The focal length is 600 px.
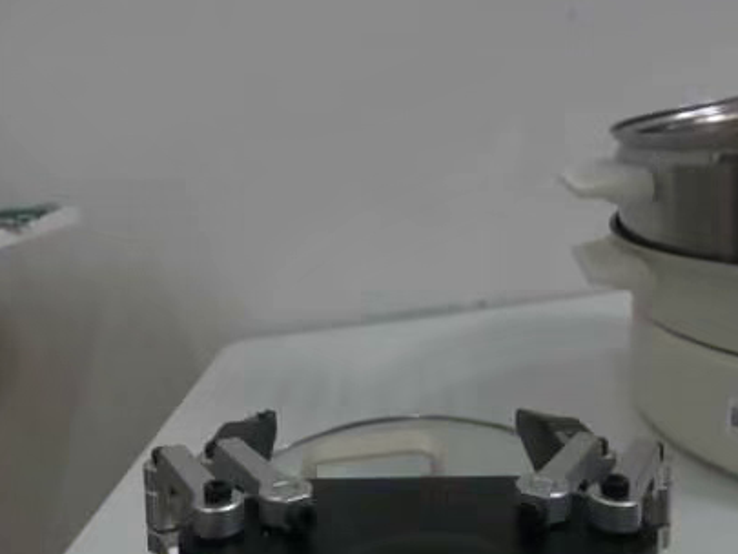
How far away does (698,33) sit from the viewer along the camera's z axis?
2.139 feet

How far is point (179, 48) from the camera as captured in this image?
2.307 feet

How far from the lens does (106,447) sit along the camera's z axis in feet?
2.865

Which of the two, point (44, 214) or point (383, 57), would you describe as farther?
point (383, 57)

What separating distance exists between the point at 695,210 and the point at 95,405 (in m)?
0.803

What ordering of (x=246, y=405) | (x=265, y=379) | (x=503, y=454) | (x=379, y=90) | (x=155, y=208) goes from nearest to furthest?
(x=503, y=454)
(x=246, y=405)
(x=265, y=379)
(x=379, y=90)
(x=155, y=208)

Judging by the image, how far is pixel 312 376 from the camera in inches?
24.96

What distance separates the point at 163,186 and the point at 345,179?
232mm

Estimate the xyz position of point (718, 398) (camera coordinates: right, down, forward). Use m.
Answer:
(0.216, 0.075, 0.368)

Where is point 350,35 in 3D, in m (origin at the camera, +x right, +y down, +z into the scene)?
(-0.021, -0.275, 0.683)

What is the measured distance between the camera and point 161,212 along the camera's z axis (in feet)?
2.502

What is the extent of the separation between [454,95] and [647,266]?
370 mm

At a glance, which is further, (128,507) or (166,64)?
(166,64)

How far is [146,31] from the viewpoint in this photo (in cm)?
70.1

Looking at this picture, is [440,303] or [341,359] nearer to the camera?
[341,359]

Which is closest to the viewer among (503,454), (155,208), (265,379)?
(503,454)

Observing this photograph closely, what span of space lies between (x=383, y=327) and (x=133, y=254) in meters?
0.342

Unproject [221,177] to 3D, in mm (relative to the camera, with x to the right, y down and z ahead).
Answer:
(-183, -123, 743)

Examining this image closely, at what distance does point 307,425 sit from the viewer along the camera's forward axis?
53.3 centimetres

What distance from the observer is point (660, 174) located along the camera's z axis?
1.206 feet

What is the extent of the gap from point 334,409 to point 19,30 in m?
0.594

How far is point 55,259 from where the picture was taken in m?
0.794

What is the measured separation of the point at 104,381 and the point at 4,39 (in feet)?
1.502
